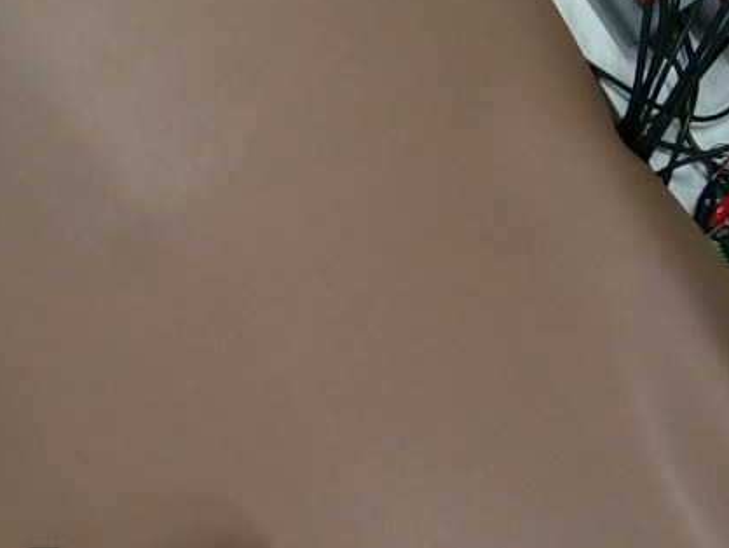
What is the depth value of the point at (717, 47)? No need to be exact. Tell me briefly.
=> Roughly 51 centimeters.
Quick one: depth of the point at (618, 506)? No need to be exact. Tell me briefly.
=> It's 49 centimeters away.
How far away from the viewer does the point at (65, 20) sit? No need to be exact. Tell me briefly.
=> It's roughly 46 centimeters from the lens.
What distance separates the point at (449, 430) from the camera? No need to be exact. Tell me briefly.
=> It's 48 centimeters away.
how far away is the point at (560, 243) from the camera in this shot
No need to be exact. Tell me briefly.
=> It's 51 centimeters away.
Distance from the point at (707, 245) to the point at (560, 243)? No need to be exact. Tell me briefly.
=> Around 11 centimeters.
